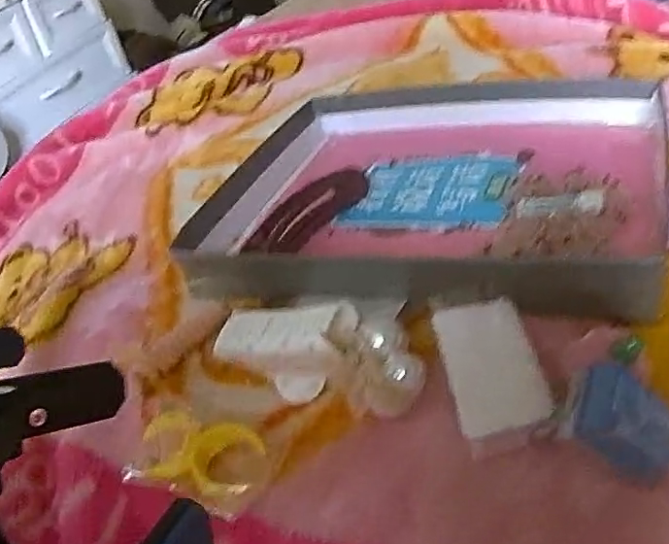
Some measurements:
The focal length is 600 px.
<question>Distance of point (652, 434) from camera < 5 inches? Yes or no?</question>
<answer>No</answer>
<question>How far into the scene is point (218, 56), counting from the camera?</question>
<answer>~32.8 inches</answer>
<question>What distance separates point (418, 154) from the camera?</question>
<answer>~18.3 inches</answer>
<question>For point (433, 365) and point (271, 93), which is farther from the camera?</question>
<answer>Point (271, 93)</answer>
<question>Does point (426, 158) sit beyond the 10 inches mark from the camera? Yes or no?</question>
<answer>Yes</answer>
